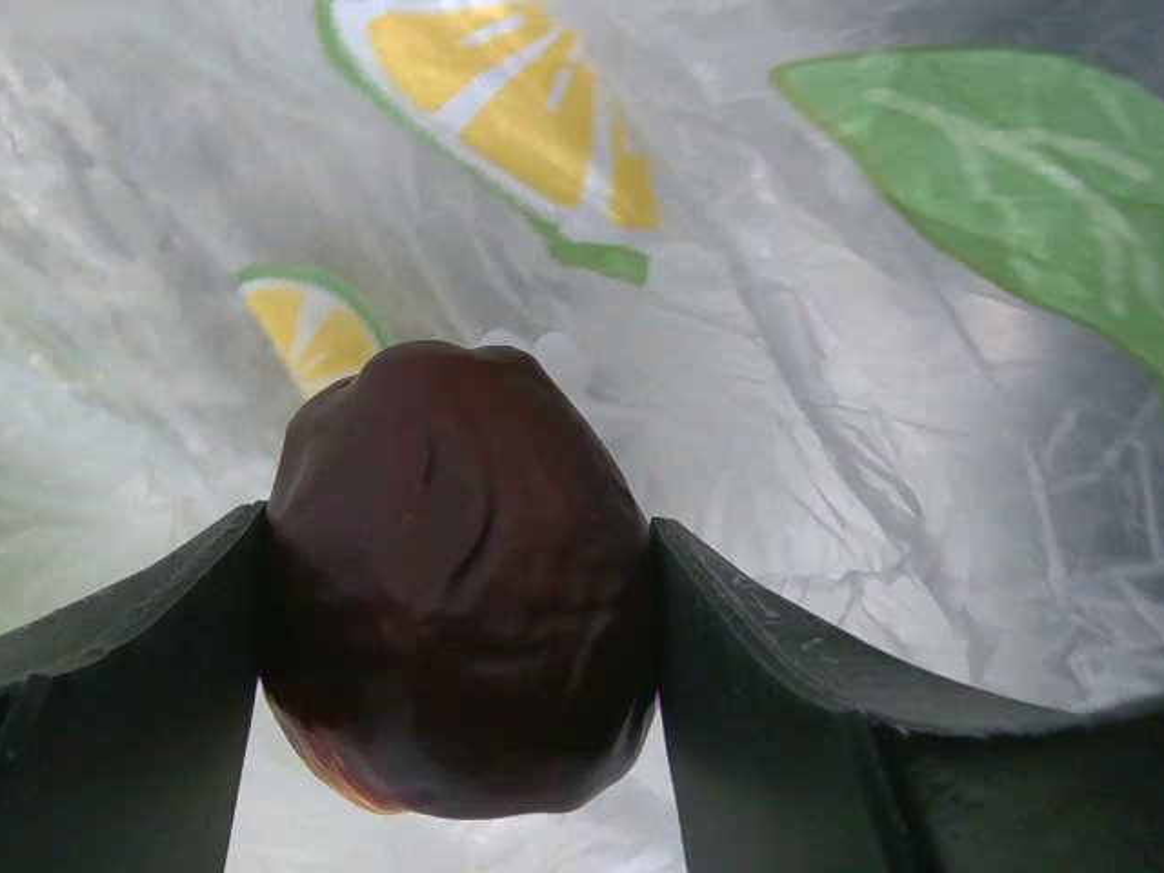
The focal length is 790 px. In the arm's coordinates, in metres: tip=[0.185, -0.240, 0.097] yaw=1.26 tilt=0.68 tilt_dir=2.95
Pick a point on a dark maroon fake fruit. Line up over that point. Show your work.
Dark maroon fake fruit: at (457, 601)
Spot straight below the gripper: (469, 533)
Error right in the picture ≈ 0.003 m
Error up in the picture ≈ 0.002 m
Picture right, in the arm's axes = (cos(yaw), sin(yaw)) = (cos(1.26), sin(1.26)) = (0.306, 0.952)
Picture up, in the arm's axes = (-sin(yaw), cos(yaw)) = (-0.952, 0.306)
Move = error right × picture right + error up × picture up = 0.003 × (0.306, 0.952) + 0.002 × (-0.952, 0.306) = (-0.001, 0.003) m
Target = tip + move = (0.185, -0.240) + (-0.001, 0.003) = (0.184, -0.237) m
Length of the move = √((-0.001)² + 0.003²) = 0.003 m
Lined up before the move (within 0.02 m)? 0.003 < 0.02, so yes
